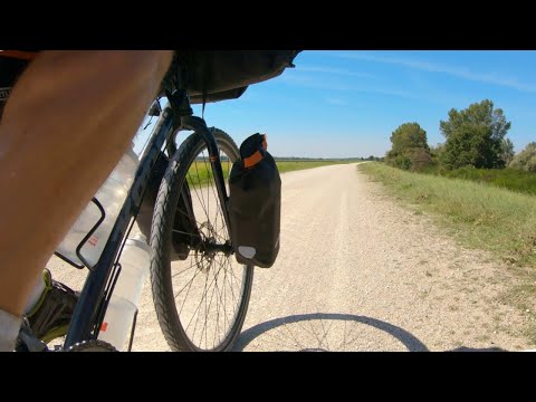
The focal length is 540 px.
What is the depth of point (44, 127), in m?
0.872
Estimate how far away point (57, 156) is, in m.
0.878
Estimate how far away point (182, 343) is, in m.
1.563
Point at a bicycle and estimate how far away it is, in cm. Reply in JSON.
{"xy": [200, 243], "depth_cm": 176.4}
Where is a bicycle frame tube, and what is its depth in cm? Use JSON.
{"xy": [128, 210], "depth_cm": 123.4}
